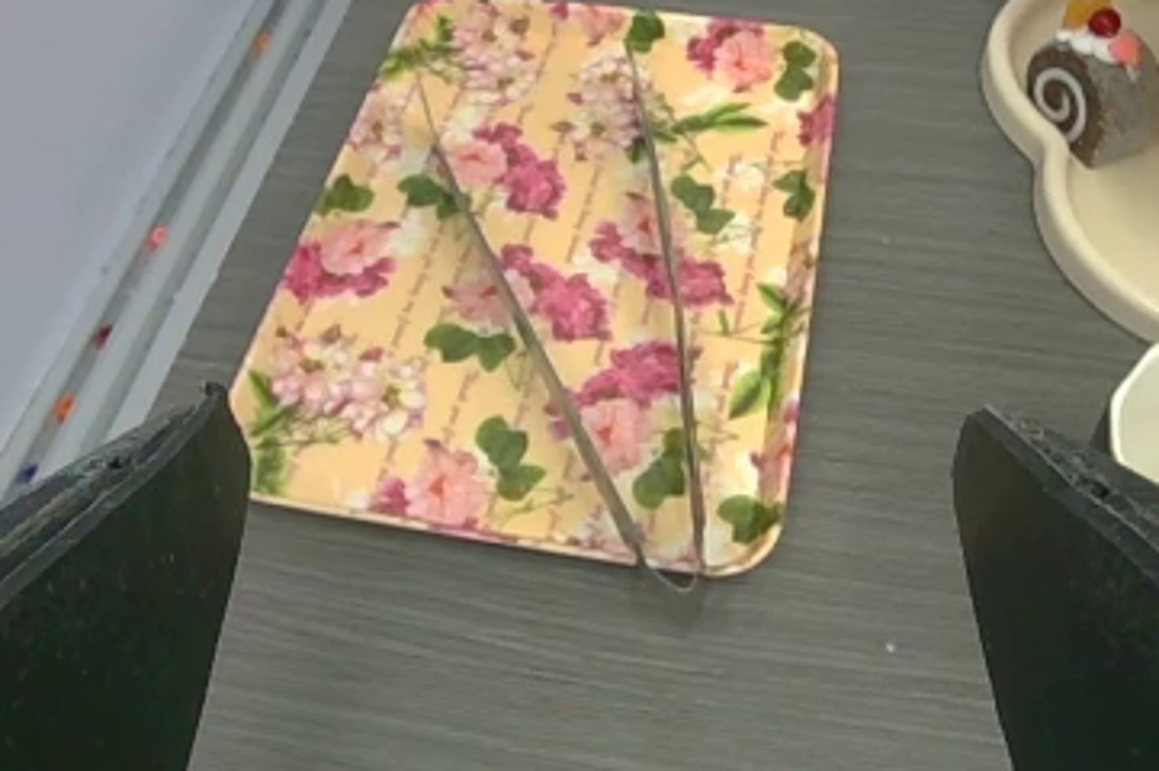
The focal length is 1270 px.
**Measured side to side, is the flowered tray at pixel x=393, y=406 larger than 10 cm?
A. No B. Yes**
B. Yes

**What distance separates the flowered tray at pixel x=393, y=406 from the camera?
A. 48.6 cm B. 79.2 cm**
A. 48.6 cm

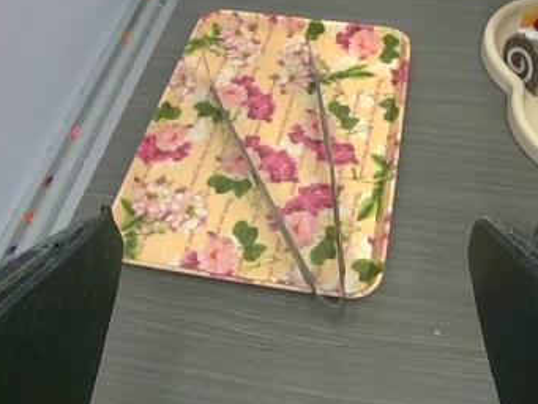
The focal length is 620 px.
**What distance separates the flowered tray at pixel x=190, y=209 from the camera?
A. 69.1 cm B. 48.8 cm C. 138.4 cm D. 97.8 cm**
B. 48.8 cm

